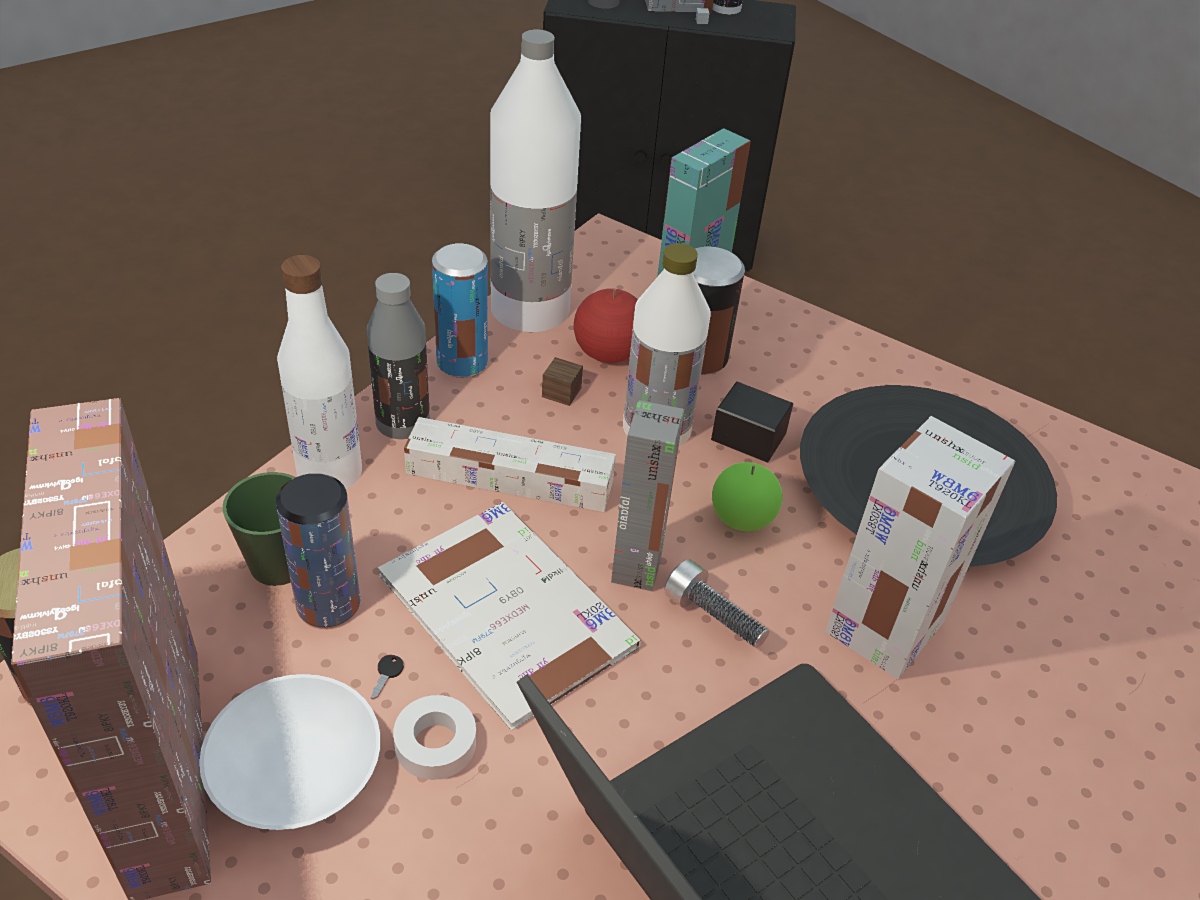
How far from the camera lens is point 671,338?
1024 millimetres

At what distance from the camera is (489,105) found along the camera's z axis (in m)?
3.338

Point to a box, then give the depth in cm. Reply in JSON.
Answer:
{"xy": [111, 648], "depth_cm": 59.4}

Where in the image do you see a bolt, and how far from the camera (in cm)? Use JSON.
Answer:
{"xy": [712, 602], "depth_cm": 95.6}

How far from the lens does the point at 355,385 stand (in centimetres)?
242.0

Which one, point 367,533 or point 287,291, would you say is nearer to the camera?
point 287,291

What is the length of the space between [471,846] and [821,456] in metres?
0.507

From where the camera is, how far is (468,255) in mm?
1105

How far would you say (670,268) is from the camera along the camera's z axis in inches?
39.32

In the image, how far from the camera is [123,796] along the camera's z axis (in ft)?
2.248

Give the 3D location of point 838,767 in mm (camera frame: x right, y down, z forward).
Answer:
(181, 240, 866)

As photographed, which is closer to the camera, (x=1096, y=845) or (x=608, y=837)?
(x=608, y=837)

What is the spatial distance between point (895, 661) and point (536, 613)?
0.297 metres

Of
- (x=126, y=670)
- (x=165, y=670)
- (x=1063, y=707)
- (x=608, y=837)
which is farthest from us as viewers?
(x=1063, y=707)

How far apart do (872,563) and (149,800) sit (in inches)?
21.21

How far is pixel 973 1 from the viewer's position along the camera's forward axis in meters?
3.552

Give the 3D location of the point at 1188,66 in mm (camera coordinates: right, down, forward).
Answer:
(1597, -1040, 3105)

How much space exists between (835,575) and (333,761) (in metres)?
0.457

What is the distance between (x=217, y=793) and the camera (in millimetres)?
803
